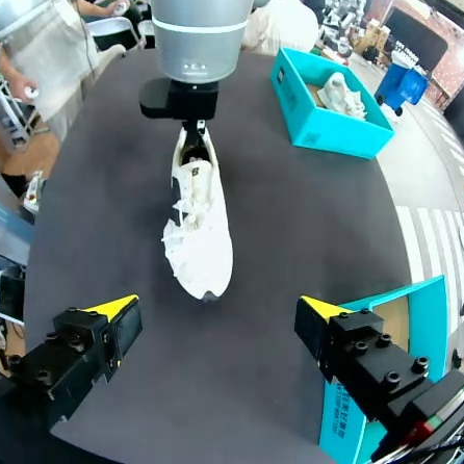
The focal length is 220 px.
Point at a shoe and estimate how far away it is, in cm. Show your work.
Location: (197, 237)
Opposite edges: (168, 219), (225, 210)
Apparent span = √((225 − 168)² + (219 − 210)²) = 58 px
Actual span ≈ 9.2 cm
Depth = focal length × actual span / apparent span = 220 × 9.2 / 58 = 34.9 cm
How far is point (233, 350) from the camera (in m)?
0.345
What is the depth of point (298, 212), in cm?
46.2
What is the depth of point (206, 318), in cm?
36.3
